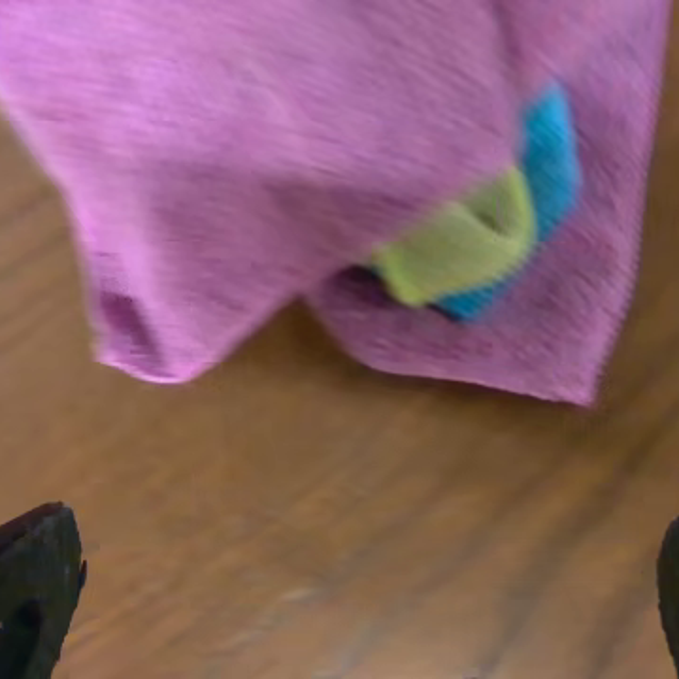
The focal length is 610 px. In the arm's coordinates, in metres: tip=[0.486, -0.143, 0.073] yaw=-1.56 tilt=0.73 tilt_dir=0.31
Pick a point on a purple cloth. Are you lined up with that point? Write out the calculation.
Purple cloth: pixel (251, 131)
Where the gripper would land if lowered vertically: (438, 536)
Offset right in the image ≈ -0.029 m
Offset up in the image ≈ 0.086 m
Image right, in the arm's axes = (cos(yaw), sin(yaw)) = (cos(-1.56), sin(-1.56)) = (0.011, -1.000)
Image up, in the arm's axes = (-sin(yaw), cos(yaw)) = (1.000, 0.011)
Move = offset right · image right + offset up · image up = -0.029 · (0.011, -1.000) + 0.086 · (1.000, 0.011) = (0.086, 0.030) m
New position = tip + move = (0.486, -0.143) + (0.086, 0.030) = (0.572, -0.113) m
Distance to move = √(0.086² + 0.030²) = 0.091 m
Lined up (within 0.02 m)? 0.091 ≥ 0.02, so no
